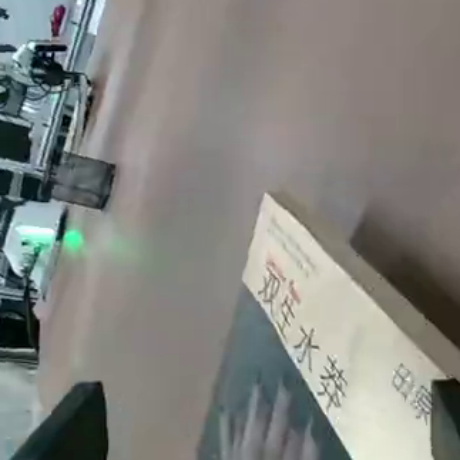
What two moves in the plane normal to the approach direction would put the TCP in line with the dark-grey paperback at (x=302, y=416) (cm)?
0.8 right, 5.3 down

